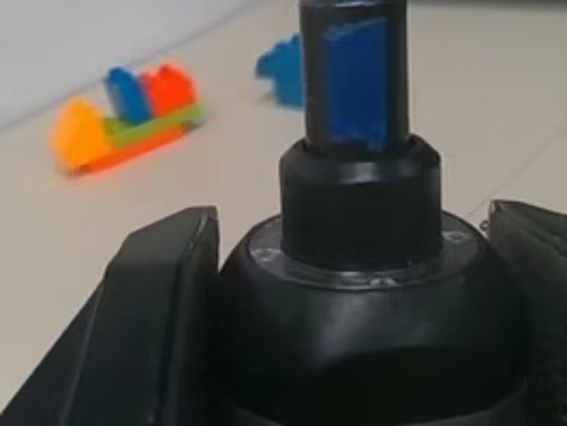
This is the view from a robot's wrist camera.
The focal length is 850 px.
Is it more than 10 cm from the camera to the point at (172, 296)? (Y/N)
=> N.
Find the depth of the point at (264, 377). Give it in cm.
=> Approx. 8.0 cm.
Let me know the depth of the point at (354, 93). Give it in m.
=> Approx. 0.079 m.
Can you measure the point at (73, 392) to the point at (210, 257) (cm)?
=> Approx. 2.6 cm.
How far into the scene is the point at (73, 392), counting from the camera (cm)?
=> Approx. 6.8 cm.
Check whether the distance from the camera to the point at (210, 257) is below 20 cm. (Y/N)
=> Y.
